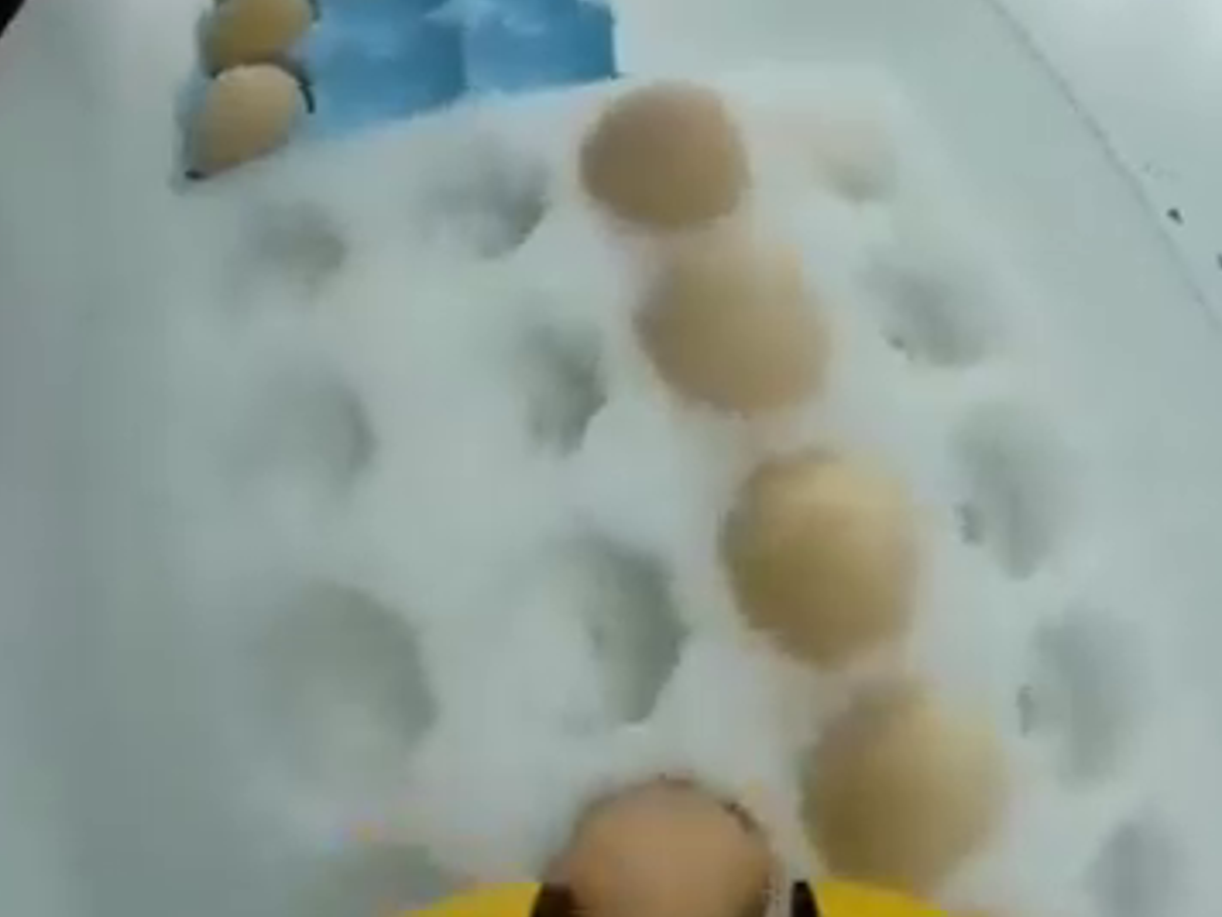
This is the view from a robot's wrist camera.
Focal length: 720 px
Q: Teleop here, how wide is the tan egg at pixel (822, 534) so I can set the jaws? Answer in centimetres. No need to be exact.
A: 4
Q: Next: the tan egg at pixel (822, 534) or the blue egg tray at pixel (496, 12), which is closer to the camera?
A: tan egg
